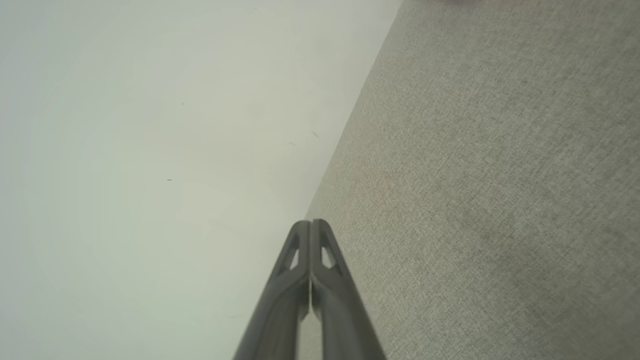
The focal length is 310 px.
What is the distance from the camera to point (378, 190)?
0.980 ft

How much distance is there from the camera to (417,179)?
0.24 metres

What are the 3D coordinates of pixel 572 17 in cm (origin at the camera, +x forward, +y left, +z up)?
(16.4, -13.1, 8.4)

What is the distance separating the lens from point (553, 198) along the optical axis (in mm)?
139

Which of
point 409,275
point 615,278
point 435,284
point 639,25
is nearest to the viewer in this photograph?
point 615,278

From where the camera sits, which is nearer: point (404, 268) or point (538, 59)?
point (538, 59)

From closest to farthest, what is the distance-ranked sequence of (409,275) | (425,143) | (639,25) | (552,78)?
(639,25) < (552,78) < (409,275) < (425,143)

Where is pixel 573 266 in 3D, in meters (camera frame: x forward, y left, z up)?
(0.121, -0.105, -0.036)

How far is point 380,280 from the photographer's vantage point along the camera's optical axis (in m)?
0.24

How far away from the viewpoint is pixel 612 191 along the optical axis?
0.12 m

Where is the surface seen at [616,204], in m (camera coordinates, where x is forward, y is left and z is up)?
(0.115, -0.116, -0.009)

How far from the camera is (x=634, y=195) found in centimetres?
11.1

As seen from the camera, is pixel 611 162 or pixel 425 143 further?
pixel 425 143

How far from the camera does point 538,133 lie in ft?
0.52

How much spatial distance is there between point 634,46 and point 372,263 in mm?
204

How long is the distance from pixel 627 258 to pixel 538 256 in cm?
3.3

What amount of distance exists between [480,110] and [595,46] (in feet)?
0.22

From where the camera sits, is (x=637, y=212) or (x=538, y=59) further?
(x=538, y=59)

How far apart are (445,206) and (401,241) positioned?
1.91 inches

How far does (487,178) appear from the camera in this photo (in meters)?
0.18

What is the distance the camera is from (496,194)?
0.17 metres

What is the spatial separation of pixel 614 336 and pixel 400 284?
12.8 cm

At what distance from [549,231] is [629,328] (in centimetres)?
4.7
